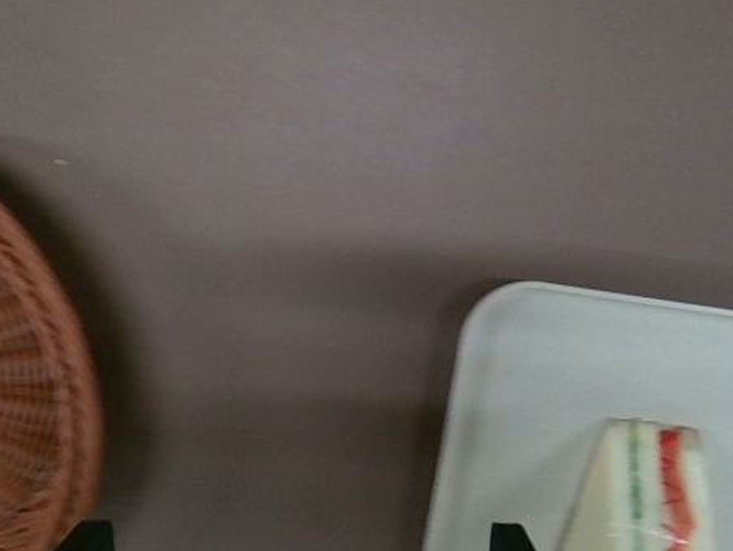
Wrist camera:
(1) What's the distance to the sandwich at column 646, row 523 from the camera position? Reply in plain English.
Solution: About 30.8 cm.
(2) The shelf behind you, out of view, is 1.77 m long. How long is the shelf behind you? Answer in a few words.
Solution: 1.77 m
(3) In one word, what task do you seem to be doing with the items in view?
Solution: Picking
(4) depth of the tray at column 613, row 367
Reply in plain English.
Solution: 34.0 cm or so.
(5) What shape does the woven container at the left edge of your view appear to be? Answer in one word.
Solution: Round
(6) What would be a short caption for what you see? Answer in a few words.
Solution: Sandwich on white tray near basket
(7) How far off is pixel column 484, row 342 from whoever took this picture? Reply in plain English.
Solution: Roughly 34.0 cm.
